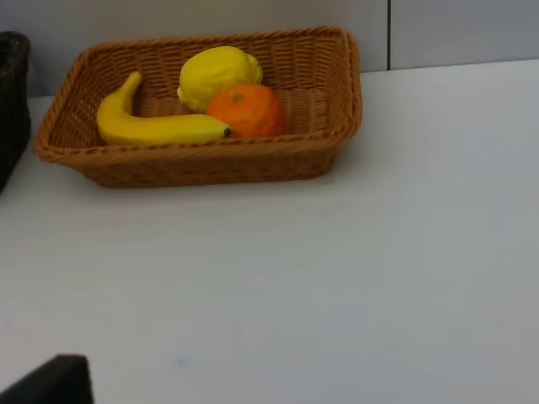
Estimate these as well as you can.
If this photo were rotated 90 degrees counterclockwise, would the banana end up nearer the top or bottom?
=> bottom
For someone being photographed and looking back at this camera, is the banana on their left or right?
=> right
